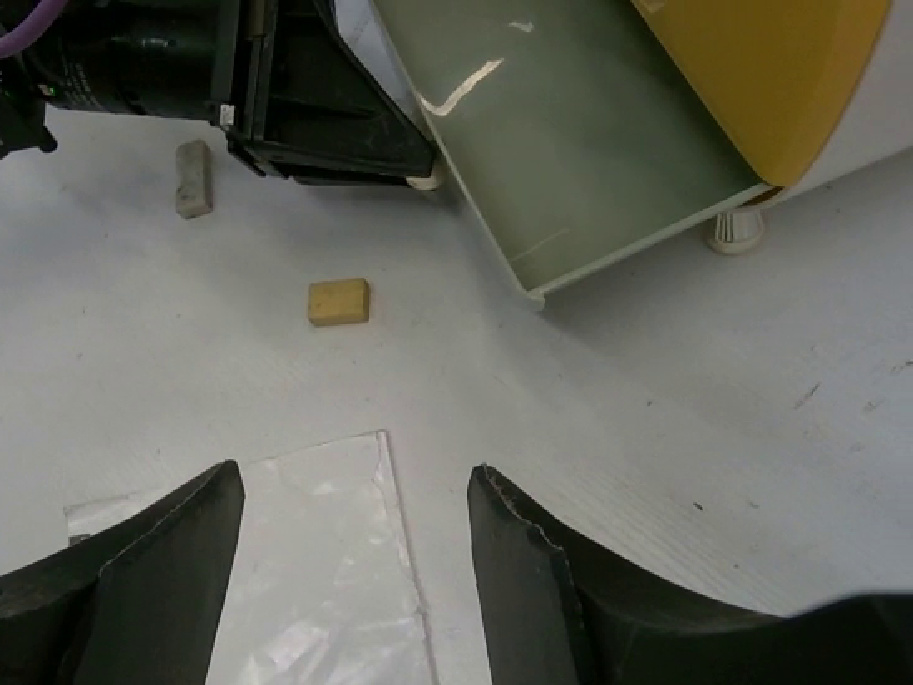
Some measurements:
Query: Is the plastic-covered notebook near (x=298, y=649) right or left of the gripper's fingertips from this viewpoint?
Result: left
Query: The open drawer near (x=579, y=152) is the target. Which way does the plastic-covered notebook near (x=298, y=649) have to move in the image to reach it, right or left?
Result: right
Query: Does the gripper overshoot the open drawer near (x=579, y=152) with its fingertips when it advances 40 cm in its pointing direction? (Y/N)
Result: Y
